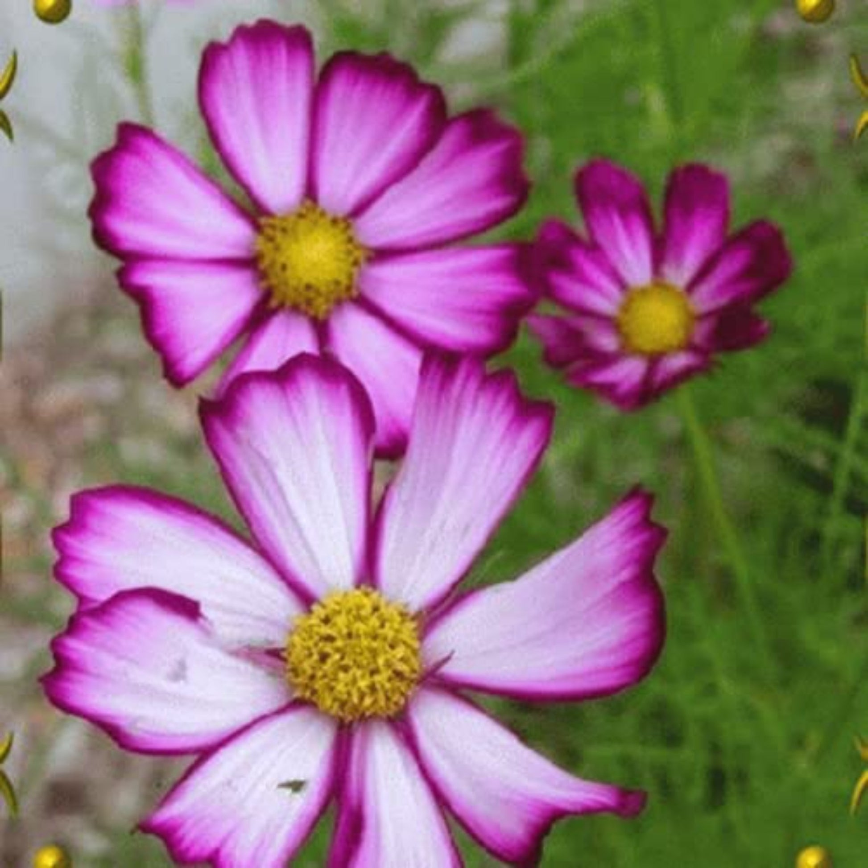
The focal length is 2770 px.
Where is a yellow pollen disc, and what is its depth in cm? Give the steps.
Position in the image: (354, 655)
Endpoints: (287, 655), (420, 655)
Size in pixels = 420 − 287 = 133 px
True size ≈ 1.7 cm
Depth = focal length × true size / size in pixels = 2770 × 1.7 / 133 = 35.4 cm
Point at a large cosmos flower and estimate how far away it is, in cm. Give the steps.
Position in the image: (320, 222)
Endpoints: (97, 191), (521, 250)
Size in pixels = √((521 − 97)² + (250 − 191)²) = 428 px
True size ≈ 6.1 cm
Depth = focal length × true size / size in pixels = 2770 × 6.1 / 428 = 39.5 cm
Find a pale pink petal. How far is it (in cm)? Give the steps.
Position in the image: (454, 477)
Endpoints: (402, 601), (499, 372)
Size in pixels = √((499 − 402)² + (601 − 372)²) = 249 px
True size ≈ 3.1 cm
Depth = focal length × true size / size in pixels = 2770 × 3.1 / 249 = 34.5 cm
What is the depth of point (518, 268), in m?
0.393
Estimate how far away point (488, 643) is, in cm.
33.8
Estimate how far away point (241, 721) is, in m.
0.335
